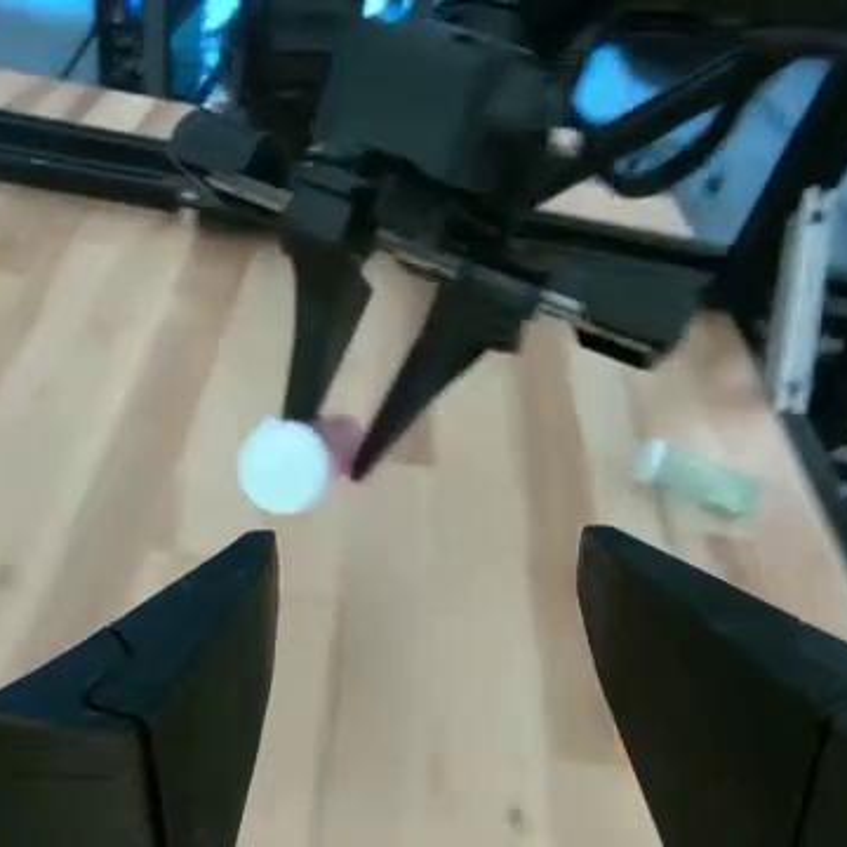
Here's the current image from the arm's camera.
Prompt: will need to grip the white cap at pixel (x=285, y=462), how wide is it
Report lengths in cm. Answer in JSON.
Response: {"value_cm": 2.7}

